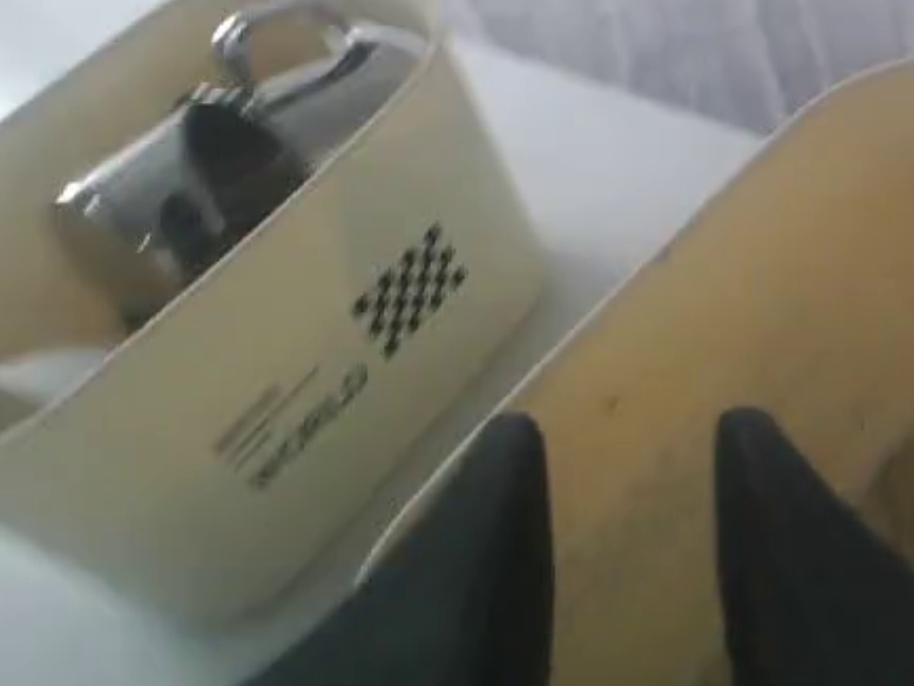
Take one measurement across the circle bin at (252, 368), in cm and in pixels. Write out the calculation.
Actual size ≈ 20.5 cm
Opposite edges: (57, 81), (366, 503)
Size in pixels = √((366 − 57)² + (503 − 81)²) = 523 px
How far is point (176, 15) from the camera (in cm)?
43.1
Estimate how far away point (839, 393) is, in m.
0.355
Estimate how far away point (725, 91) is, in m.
0.585
